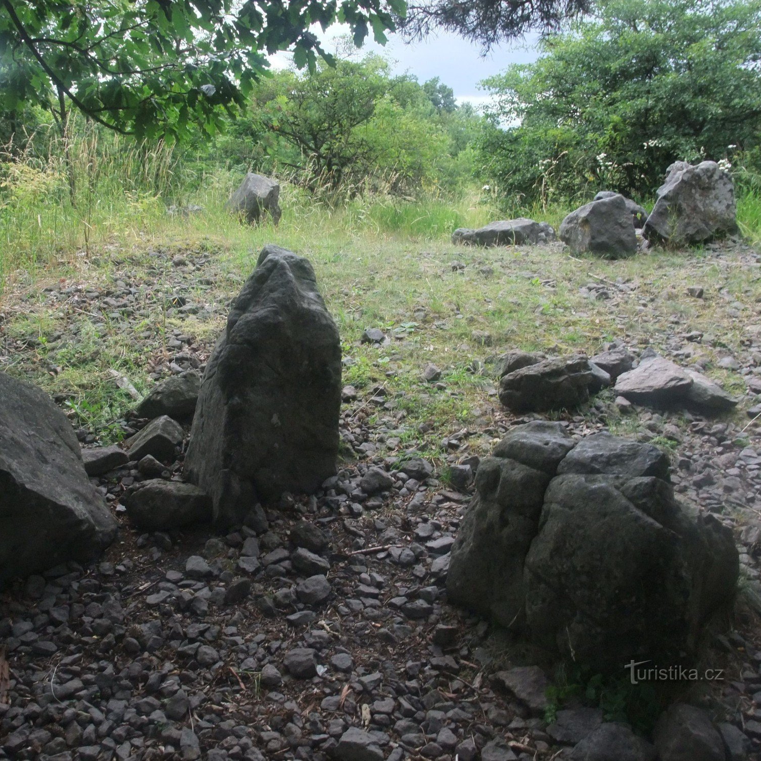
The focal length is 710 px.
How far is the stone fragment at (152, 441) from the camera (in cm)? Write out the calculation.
Edge pixels: (126, 441), (181, 441)
Actual span ≈ 25.4 cm
Apparent span = 181 - 126 = 55 px
Distance = focal length × actual span / apparent span = 710 × 25.4 / 55 = 327.9 cm
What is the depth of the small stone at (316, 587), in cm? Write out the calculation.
Edge pixels: (298, 599), (328, 582)
Actual span ≈ 12.0 cm
Apparent span = √((328 - 298)² + (599 - 582)²) = 34 px
Distance = focal length × actual span / apparent span = 710 × 12.0 / 34 = 250.6 cm
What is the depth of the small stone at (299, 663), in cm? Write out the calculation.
Edge pixels: (283, 661), (316, 661)
Actual span ≈ 10.3 cm
Apparent span = 316 - 283 = 33 px
Distance = focal length × actual span / apparent span = 710 × 10.3 / 33 = 221.6 cm
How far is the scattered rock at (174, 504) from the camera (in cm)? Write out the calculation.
Edge pixels: (126, 505), (211, 505)
Actual span ≈ 33.9 cm
Apparent span = 211 - 126 = 85 px
Distance = focal length × actual span / apparent span = 710 × 33.9 / 85 = 283.2 cm
